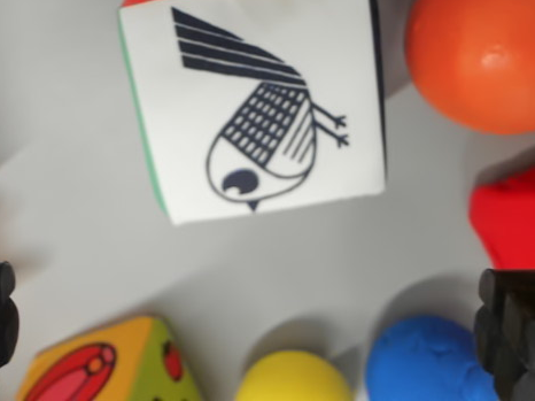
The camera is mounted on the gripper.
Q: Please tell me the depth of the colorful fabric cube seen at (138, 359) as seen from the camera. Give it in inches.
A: Roughly 10.6 in
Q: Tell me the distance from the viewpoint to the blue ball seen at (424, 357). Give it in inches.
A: Roughly 10.6 in
